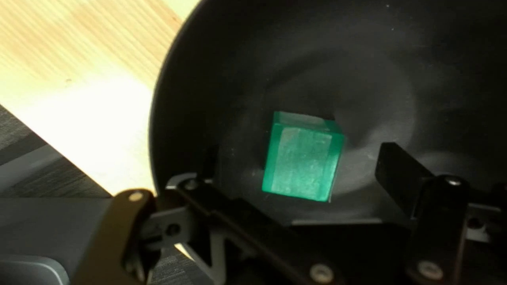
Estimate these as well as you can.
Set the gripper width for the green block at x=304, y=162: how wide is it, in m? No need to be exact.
Around 0.04 metres.
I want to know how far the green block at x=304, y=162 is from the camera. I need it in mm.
Around 161 millimetres.
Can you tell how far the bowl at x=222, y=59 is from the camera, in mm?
Around 150 millimetres.
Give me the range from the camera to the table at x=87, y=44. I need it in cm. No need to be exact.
Around 19 centimetres.
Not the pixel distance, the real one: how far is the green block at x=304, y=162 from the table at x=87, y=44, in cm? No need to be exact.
Around 16 centimetres.
